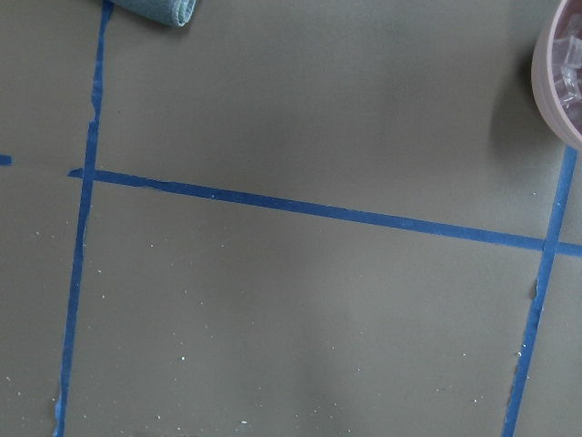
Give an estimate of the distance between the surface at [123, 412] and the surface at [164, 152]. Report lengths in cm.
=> approximately 24.3 centimeters
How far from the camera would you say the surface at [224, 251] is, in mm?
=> approximately 367 millimeters
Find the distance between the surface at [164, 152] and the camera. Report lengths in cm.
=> approximately 36.2 centimeters
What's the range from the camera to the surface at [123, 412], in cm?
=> approximately 38.9 centimeters
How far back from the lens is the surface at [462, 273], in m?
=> approximately 0.355 meters
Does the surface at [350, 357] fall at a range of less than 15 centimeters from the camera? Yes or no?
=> no
